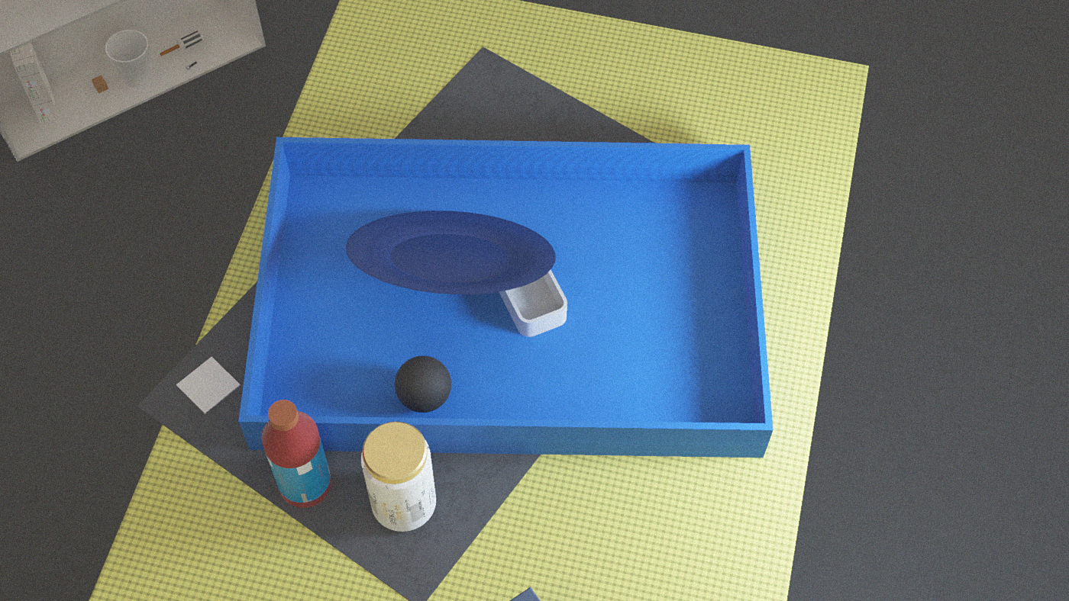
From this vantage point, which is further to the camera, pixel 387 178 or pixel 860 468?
pixel 860 468

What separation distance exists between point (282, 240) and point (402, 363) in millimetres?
239

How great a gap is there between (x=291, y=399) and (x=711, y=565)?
1.733 ft

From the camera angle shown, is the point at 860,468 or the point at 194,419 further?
the point at 860,468

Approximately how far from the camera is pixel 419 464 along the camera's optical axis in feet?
4.85

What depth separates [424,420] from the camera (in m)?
1.58

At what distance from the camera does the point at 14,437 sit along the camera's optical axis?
8.246 feet

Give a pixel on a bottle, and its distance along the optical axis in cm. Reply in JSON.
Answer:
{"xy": [295, 455], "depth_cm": 149.5}

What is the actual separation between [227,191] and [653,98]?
1167 millimetres

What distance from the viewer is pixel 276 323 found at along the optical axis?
1.73 metres

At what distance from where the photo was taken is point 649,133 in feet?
6.20

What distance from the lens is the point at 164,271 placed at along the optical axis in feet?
8.84

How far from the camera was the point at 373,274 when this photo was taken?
1622 mm

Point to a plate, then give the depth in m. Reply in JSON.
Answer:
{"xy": [450, 252], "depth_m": 1.718}

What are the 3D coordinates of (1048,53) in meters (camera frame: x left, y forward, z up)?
(-1.093, 2.997, 0.526)

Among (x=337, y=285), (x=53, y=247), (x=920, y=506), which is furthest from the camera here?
(x=53, y=247)

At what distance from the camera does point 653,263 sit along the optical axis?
69.98 inches

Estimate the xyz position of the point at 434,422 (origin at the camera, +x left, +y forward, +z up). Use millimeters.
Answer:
(112, 1581, -137)

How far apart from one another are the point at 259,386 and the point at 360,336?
14.1cm
